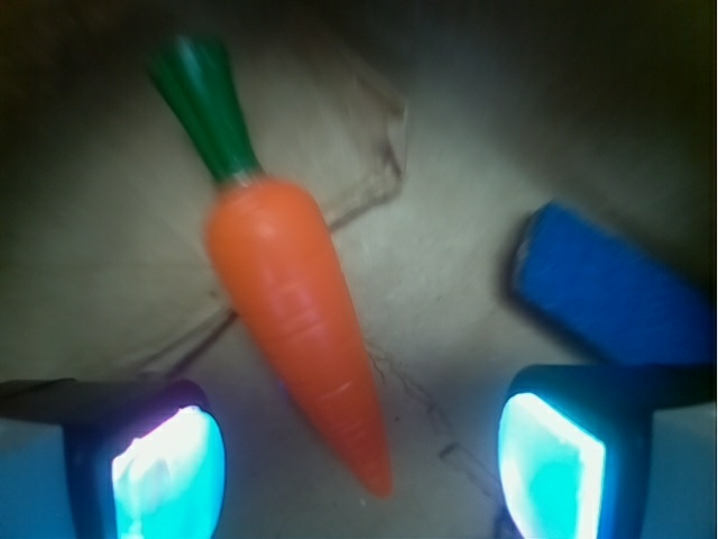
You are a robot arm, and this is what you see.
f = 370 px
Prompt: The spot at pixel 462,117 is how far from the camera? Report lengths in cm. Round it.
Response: 11 cm.

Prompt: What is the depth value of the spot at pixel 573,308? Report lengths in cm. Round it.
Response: 10 cm.

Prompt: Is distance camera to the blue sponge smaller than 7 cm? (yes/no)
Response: No.

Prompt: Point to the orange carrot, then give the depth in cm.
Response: 296,326, 9 cm

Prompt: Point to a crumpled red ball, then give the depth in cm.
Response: Not in frame.

